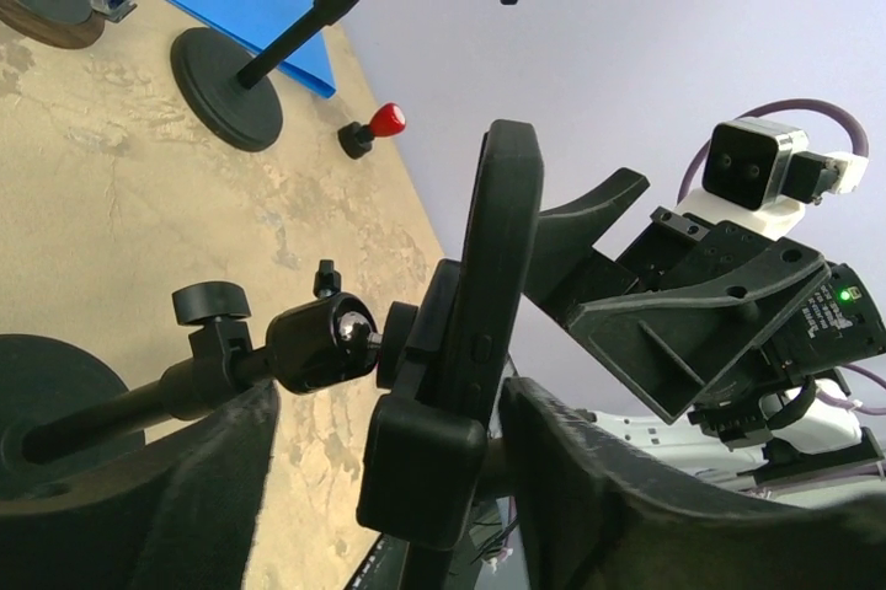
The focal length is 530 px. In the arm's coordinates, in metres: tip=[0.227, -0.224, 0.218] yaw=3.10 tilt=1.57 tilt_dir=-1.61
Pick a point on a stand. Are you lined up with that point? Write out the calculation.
Stand: at (225, 86)
Going straight down, the gripper lands at: (23, 532)
Error right in the image ~ -0.025 m, ignoring height (the point only appears right of the landing spot because of the viewpoint)
Error up in the image ~ 0.349 m
Image right, in the arm's axes = (cos(yaw), sin(yaw)) = (cos(3.10), sin(3.10)) = (-0.999, 0.042)
Image up, in the arm's axes = (-sin(yaw), cos(yaw)) = (-0.042, -0.999)
Move = error right * image right + error up * image up = -0.025 * (-0.999, 0.042) + 0.349 * (-0.042, -0.999) = (0.010, -0.350) m
Target = tip + move = (0.227, -0.224) + (0.010, -0.350) = (0.237, -0.574) m
Distance to move = sqrt(0.010**2 + (-0.350)**2) = 0.350 m
Lined up (within 0.02 m)? 0.350 >= 0.02, so no
